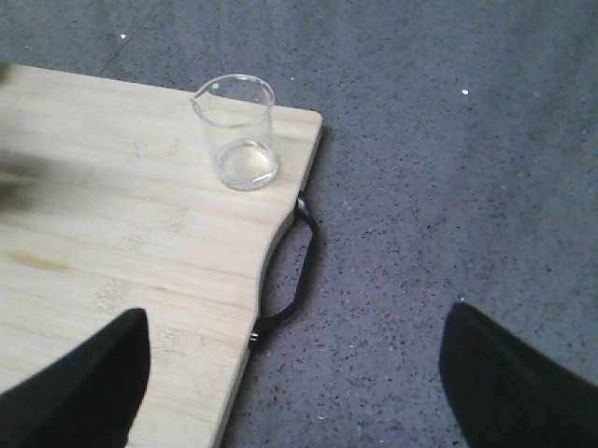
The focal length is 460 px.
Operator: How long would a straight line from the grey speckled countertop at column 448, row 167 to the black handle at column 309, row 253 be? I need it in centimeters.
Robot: About 13.7 cm.
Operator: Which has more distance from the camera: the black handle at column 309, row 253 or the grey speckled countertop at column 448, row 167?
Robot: That's the grey speckled countertop.
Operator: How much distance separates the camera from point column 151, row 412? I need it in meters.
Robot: About 0.221 m from the camera.
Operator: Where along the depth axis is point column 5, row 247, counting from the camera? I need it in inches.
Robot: I'd say 11.1 in.
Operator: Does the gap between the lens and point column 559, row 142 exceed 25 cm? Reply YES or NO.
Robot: YES
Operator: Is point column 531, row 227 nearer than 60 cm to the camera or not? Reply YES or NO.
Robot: YES
